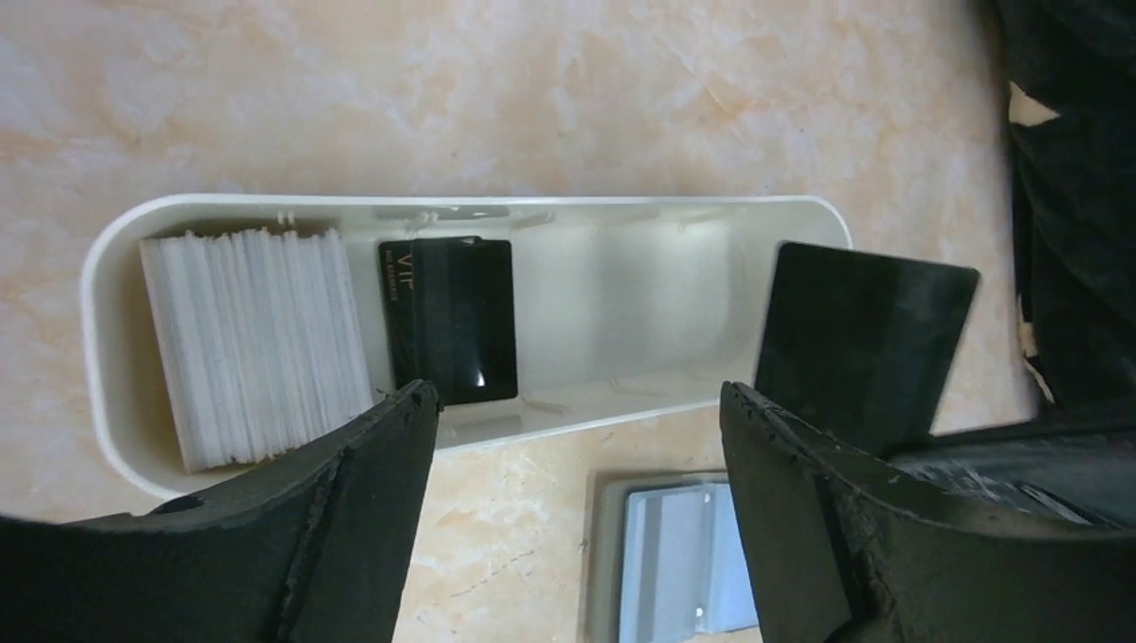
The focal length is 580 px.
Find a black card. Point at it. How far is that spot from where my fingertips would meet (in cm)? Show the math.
Where the fingertips would meet: pixel (577, 397), depth ≈ 14.9 cm
Black card: pixel (448, 275), depth ≈ 29.7 cm
Ahead = object depth - fingertip depth = 29.7 - 14.9 = 14.8 cm
Right of the fingertips ≈ -6.6 cm
Down from the fingertips ≈ -4.3 cm
Total distance = sqrt(ahead^2 + right^2 + down^2) = sqrt(14.8^2 + (-6.6)^2 + (-4.3)^2) = 16.8 cm
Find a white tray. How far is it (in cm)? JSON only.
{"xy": [641, 271], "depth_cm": 35.1}
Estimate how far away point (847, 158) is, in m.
0.427
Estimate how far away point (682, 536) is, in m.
0.351
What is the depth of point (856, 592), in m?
0.077
